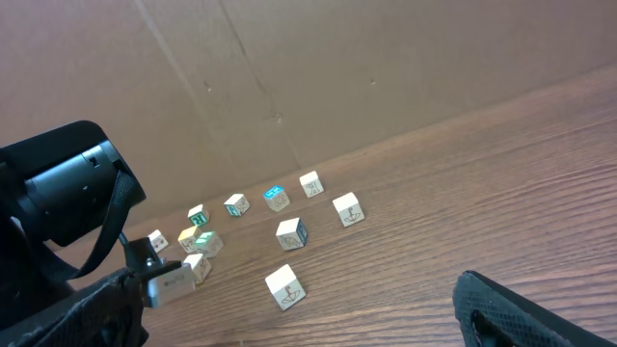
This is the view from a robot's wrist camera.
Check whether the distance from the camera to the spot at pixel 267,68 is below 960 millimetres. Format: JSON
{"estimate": true}

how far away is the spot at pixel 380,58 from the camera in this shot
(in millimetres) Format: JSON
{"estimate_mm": 534}

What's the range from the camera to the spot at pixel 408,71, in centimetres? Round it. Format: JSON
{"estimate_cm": 54}

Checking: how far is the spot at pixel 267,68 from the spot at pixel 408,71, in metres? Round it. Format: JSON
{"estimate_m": 0.25}

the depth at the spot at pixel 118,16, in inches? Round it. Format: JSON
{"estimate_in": 22}

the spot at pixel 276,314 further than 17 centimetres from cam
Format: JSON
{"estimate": true}

